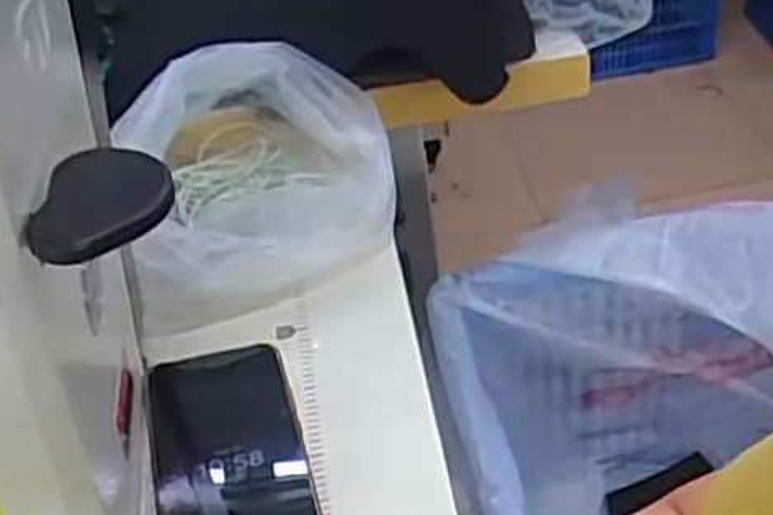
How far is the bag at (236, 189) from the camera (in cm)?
63.3
